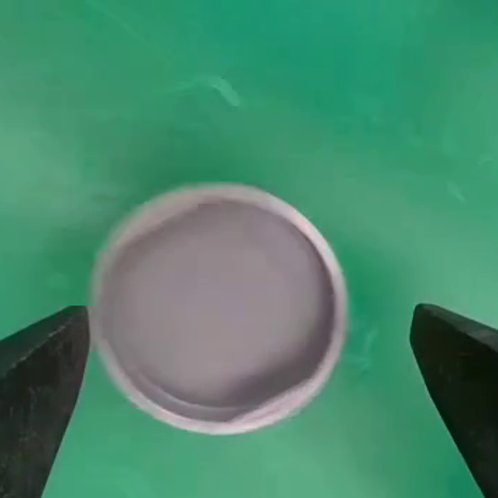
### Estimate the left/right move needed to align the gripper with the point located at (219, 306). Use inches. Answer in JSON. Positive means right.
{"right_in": -0.4}

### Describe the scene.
A round, shallow grey object with a raised rim, like a lid or dish, sits on a shiny green surface. Two dark gripper fingers reach in from the lower left and right edges. The image is a little blurry.

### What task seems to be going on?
Possibly picking up a round grey object

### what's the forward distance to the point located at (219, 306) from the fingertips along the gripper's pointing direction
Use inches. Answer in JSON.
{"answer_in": 1.1}

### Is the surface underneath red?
No, it's green.

